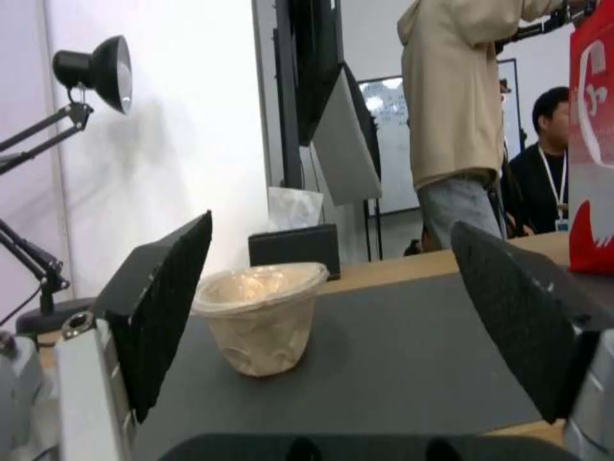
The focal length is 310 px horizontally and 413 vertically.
Input: I'd like the distance from the camera to the bowl at pixel <262, 317>.
Output: 25.0 centimeters.
Input: Is distance camera to the surface at <523, 369> smaller than 5 centimeters?
Output: No.
Input: Looking at this photo, what's the depth of the surface at <409, 365>?
Output: 28.7 centimeters.
